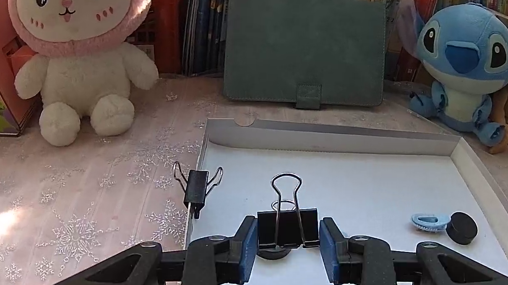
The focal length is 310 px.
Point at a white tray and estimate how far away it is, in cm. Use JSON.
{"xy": [366, 178], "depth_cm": 30.6}
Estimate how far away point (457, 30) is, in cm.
33.6
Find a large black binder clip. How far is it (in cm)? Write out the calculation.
Location: (196, 186)
Edge pixels: (192, 217), (198, 170)
Span in the image = √((198 - 192)² + (217 - 170)²) = 47 px
Real span ≈ 3.6 cm
Distance from the camera = focal length · real span / span in the image = 310 · 3.6 / 47 = 23.7 cm
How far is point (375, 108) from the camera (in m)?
0.427
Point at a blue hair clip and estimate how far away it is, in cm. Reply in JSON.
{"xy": [433, 224], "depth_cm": 25.3}
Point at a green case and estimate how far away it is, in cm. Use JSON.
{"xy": [308, 50], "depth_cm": 38.0}
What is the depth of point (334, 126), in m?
0.315
